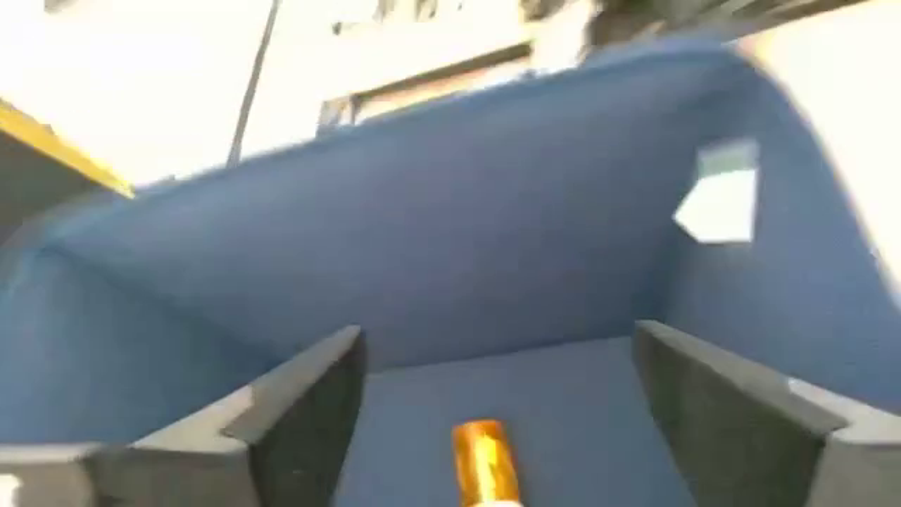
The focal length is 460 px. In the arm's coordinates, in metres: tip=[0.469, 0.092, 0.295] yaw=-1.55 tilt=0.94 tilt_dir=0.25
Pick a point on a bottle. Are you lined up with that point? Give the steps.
Bottle: pixel (483, 458)
Where the gripper would land if it went straight down: (585, 474)
Offset right in the image ≈ -0.068 m
Offset up in the image ≈ 0.010 m
Image right, in the arm's axes = (cos(yaw), sin(yaw)) = (cos(-1.55), sin(-1.55)) = (0.021, -1.000)
Image up, in the arm's axes = (-sin(yaw), cos(yaw)) = (1.000, 0.021)
Move = offset right × image right + offset up × image up = -0.068 × (0.021, -1.000) + 0.010 × (1.000, 0.021) = (0.009, 0.068) m
Target = tip + move = (0.469, 0.092) + (0.009, 0.068) = (0.478, 0.160) m
Distance to move = √(0.009² + 0.068²) = 0.069 m
Lined up (within 0.02 m)? 0.069 ≥ 0.02, so no
